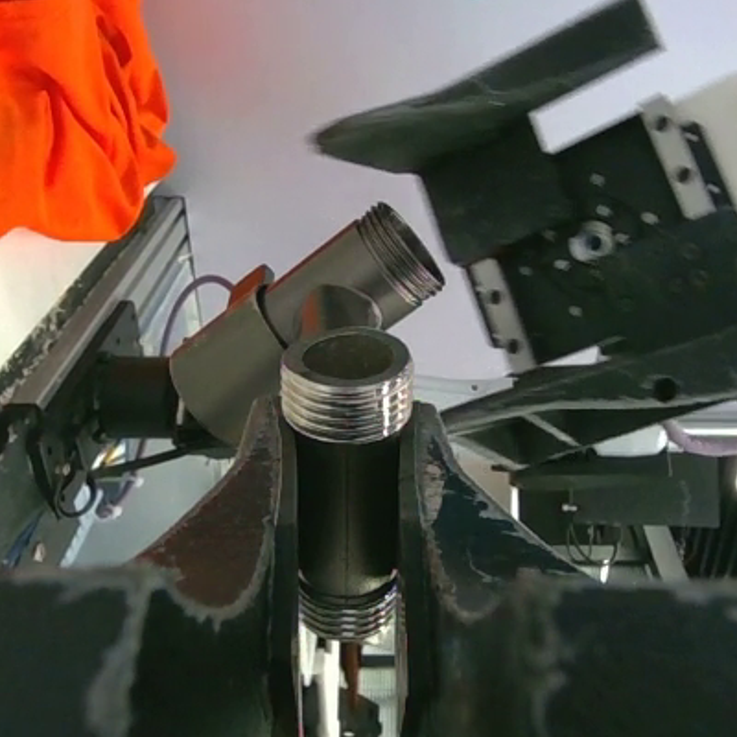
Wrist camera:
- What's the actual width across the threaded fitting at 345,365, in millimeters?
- 19 mm
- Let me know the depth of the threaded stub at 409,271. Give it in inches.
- 7.1 in
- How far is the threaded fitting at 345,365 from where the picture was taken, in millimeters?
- 117 mm
